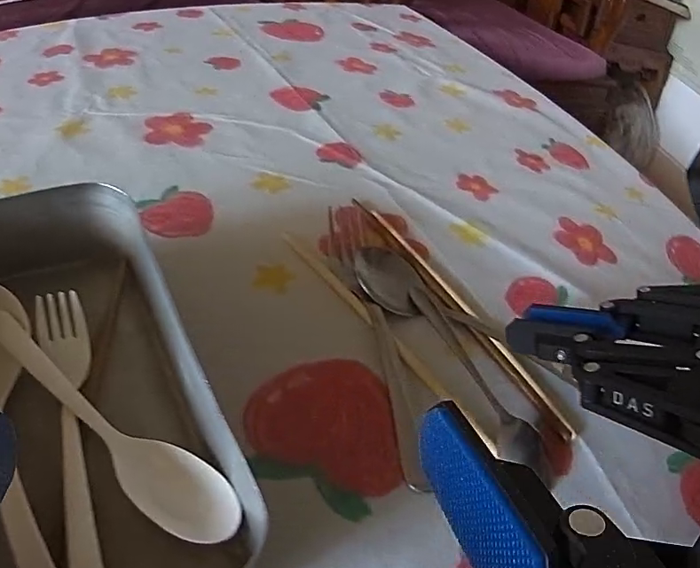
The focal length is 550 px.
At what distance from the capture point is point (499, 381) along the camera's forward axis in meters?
0.289

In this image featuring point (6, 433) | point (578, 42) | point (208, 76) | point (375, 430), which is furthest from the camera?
point (578, 42)

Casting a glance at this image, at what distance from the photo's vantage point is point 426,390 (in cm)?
27.5

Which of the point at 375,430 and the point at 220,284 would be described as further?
the point at 220,284

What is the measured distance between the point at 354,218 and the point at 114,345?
179 mm

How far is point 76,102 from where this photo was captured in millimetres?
411

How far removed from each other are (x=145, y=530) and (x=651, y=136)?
1.962m

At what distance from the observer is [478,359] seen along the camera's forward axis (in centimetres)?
29.7

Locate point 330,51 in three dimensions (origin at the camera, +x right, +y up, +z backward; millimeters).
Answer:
(-13, 259, -575)

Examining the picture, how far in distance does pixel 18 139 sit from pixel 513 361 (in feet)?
1.266

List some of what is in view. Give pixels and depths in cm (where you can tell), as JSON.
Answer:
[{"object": "metal tray", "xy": [175, 366]}, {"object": "cream fork", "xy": [66, 342], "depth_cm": 22.9}]

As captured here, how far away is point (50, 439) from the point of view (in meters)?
0.206

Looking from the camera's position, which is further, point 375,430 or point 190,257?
point 190,257

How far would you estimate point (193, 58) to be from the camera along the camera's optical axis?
0.505 meters

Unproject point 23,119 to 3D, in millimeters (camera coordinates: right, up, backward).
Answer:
(-266, 139, -379)

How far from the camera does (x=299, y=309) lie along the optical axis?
29.5 cm

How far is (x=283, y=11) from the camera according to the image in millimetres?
660

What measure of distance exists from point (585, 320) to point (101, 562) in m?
0.248
